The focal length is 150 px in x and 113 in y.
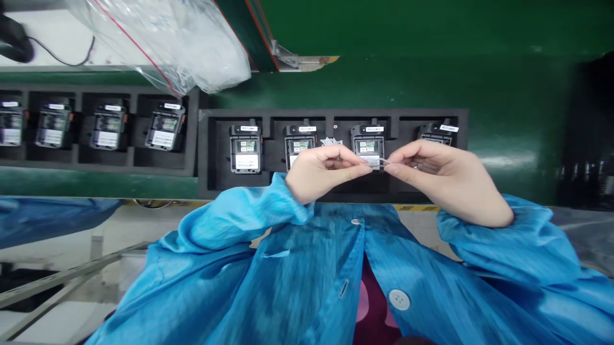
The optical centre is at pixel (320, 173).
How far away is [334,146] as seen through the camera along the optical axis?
0.18 meters

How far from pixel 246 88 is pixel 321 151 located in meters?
0.31

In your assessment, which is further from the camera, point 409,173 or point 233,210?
point 233,210

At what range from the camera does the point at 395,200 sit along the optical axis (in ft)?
1.00

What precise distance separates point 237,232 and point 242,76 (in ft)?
1.10

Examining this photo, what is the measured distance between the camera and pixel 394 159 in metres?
0.16

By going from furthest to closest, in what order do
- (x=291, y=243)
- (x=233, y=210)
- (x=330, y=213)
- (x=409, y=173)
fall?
(x=330, y=213) → (x=291, y=243) → (x=233, y=210) → (x=409, y=173)

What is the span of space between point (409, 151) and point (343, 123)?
17.2 centimetres

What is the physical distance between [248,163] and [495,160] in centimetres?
48.5

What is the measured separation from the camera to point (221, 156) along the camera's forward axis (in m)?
0.30

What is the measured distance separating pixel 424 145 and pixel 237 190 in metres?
0.23

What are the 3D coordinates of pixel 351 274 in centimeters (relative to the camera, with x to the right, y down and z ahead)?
(3.5, 15.2, 17.1)

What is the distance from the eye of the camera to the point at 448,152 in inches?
5.49

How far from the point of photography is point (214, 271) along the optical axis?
0.538 feet

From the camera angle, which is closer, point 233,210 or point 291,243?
point 233,210

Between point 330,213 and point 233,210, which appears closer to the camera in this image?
point 233,210

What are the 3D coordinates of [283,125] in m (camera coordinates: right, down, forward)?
(-0.074, -0.126, 0.297)

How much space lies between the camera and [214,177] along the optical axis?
1.004 feet

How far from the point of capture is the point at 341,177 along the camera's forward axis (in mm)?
172

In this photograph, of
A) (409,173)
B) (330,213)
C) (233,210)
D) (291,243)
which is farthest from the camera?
(330,213)

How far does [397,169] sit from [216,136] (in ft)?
1.11

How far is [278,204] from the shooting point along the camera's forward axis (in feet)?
0.54

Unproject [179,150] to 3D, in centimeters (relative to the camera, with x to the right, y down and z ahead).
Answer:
(-28.3, -6.1, 30.0)
